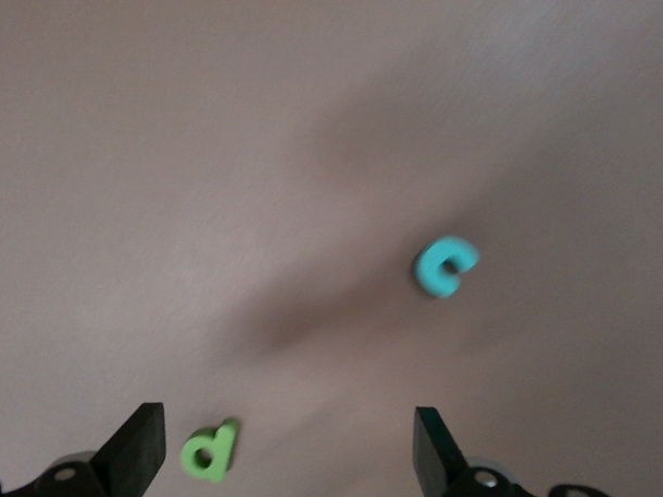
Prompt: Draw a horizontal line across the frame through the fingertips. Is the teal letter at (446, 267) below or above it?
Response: above

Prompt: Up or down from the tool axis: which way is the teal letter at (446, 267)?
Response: up

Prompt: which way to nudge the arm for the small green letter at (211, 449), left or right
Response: left

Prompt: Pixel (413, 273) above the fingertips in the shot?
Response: yes

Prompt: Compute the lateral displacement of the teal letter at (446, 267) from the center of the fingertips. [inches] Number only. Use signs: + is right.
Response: +2.8

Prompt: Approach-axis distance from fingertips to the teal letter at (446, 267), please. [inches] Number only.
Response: 1.6

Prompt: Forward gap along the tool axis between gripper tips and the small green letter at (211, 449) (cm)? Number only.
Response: 4.6

